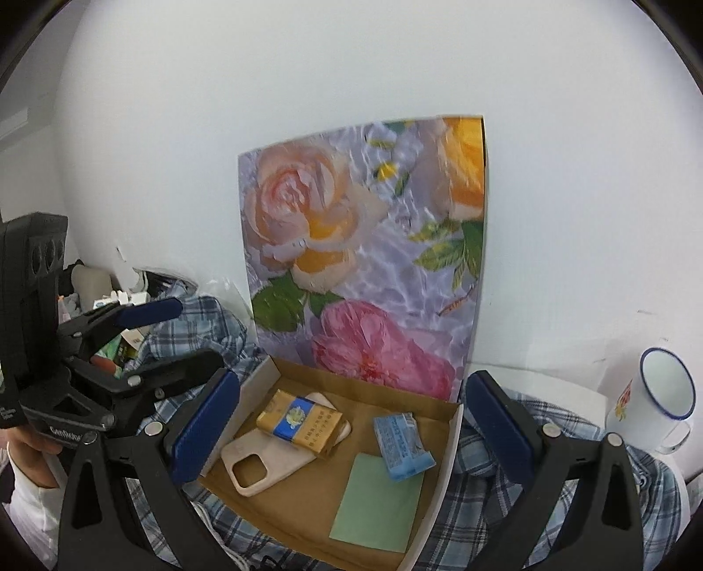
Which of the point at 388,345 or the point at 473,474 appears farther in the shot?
the point at 388,345

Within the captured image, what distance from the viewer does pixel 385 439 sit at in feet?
0.722

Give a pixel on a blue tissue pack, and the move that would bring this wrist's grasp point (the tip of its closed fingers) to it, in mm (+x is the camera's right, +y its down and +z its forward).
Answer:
(402, 446), offset (44, 97, 76)

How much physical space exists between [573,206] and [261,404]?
0.414 meters

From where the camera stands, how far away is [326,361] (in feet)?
1.077

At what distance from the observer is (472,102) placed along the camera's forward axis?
0.181 meters

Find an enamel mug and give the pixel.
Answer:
(655, 395)

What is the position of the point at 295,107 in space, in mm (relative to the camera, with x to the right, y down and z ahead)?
(-63, -211, 250)

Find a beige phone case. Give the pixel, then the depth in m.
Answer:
(255,466), 0.229 m

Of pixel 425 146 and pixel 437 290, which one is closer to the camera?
pixel 425 146

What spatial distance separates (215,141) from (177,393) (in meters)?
0.365

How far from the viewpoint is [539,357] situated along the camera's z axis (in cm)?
27.9

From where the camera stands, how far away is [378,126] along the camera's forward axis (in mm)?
208

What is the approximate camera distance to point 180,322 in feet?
1.248

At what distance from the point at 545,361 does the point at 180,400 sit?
0.498 m

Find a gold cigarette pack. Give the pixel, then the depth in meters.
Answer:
(300, 422), 0.250 meters

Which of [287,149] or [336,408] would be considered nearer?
[287,149]

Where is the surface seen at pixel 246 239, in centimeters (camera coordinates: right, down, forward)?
(-13.9, -7.2, 33.7)

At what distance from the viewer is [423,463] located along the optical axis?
188 mm

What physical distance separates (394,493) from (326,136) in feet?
1.128

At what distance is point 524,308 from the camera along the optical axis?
0.262 m
